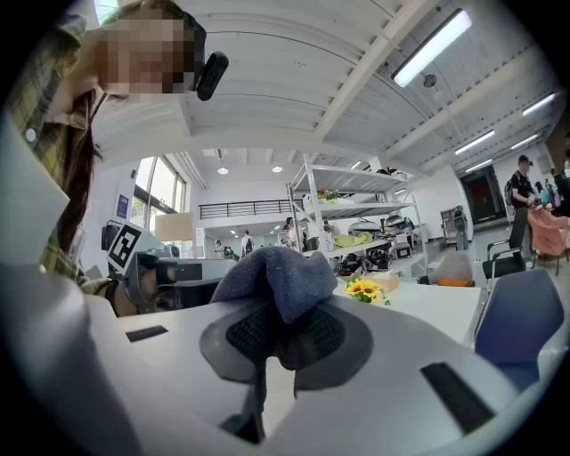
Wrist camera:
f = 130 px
With the spot at column 319, row 225 as zero, what's the depth of the spot at column 345, row 188?
1: 0.5 meters
2: 0.8 meters

2

With the spot at column 335, row 124 as zero, what's the depth of the spot at column 221, row 188?
1: 2.7 meters
2: 5.2 meters

2

What's the spatial distance between the spot at column 345, row 188 and the spot at column 335, row 124?
1: 3.5 meters
2: 1.1 meters
3: 2.0 meters

2

What's the range from the camera to the spot at column 395, row 260?
1: 2.4 meters
2: 1.2 meters
3: 1.7 meters

3

